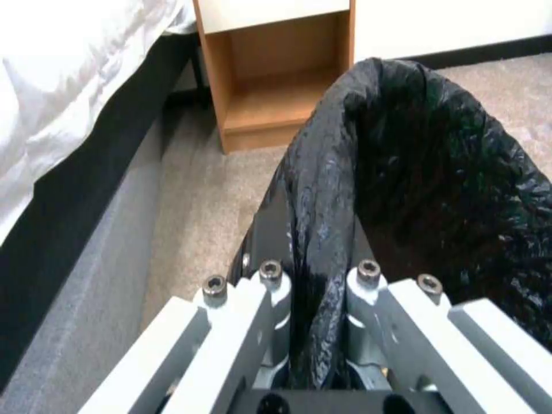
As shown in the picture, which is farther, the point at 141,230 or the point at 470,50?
the point at 470,50

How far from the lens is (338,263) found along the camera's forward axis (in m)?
0.101

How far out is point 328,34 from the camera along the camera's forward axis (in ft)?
3.254

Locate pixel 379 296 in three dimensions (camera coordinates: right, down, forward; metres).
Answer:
(0.032, 0.021, 0.088)

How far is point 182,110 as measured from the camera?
1129 mm

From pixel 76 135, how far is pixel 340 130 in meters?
0.344

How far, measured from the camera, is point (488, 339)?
0.070 m

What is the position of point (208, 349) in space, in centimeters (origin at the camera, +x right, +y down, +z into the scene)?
(-1.7, 2.6, 6.9)

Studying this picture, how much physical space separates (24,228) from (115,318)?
7.19 inches

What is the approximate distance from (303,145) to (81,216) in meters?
0.402

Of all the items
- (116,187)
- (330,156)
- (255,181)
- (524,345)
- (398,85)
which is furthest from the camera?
(255,181)

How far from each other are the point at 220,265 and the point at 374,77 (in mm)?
517

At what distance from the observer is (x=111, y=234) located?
46.4 centimetres

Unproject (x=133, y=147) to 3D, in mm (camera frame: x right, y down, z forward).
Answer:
(-285, -88, 560)

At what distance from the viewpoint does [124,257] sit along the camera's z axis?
50.5 centimetres

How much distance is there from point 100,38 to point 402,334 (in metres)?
0.465

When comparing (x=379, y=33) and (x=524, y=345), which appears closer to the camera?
(x=524, y=345)

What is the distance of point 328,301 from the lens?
0.097 meters

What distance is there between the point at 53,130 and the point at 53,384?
21.0 centimetres

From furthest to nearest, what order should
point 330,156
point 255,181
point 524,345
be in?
point 255,181
point 330,156
point 524,345

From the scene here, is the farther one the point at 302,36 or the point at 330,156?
the point at 302,36

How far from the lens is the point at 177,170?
86.9cm

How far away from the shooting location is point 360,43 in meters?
1.023
